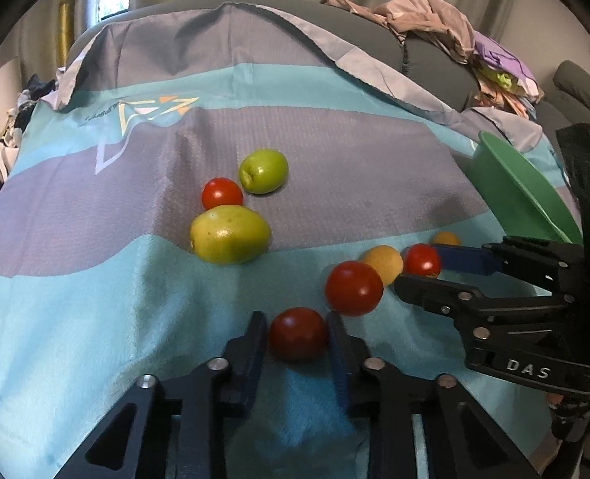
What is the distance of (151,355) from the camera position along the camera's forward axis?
0.080m

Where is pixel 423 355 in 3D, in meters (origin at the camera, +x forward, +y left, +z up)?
(0.117, -0.076, -0.067)

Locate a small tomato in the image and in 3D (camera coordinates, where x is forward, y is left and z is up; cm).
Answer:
(222, 193), at (15.2, 4.7, 3.0)

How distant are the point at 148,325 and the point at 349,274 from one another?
10.1cm

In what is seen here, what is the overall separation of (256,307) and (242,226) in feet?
0.146

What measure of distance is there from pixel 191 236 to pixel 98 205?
11.0cm

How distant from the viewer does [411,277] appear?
0.127m

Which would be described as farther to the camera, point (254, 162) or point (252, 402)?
point (254, 162)

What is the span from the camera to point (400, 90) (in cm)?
38.8

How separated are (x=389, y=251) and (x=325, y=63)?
0.423 m

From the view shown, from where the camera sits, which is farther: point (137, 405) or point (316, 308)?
point (316, 308)

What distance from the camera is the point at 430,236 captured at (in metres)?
0.177

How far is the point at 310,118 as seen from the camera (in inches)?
9.19

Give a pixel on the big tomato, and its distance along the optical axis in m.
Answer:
[353, 288], 0.120 m

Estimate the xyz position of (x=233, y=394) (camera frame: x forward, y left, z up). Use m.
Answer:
(0.064, 0.020, -0.049)

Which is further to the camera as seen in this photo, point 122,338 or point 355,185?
point 355,185

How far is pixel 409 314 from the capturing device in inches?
5.38

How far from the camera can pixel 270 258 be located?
15.1 cm

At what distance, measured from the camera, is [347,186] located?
0.656ft

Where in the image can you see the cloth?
(82,320)
